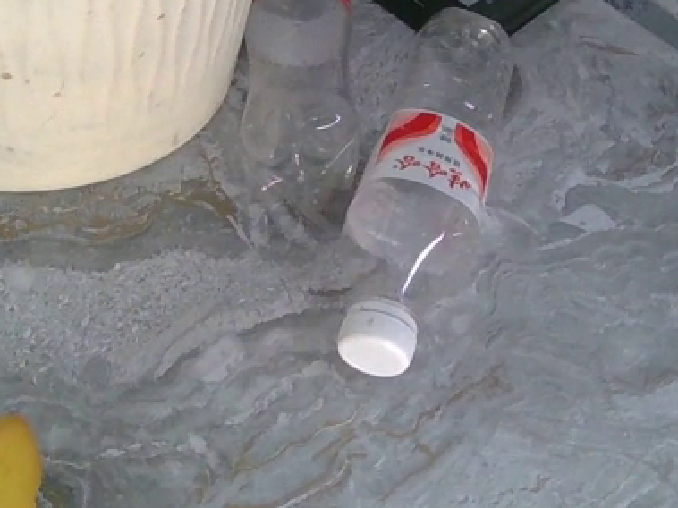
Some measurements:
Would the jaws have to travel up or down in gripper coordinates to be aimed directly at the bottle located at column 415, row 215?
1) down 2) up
1)
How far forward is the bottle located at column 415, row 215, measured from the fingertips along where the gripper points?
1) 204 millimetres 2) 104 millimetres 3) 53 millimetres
1)
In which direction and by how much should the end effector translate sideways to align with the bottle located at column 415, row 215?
right: 14 millimetres
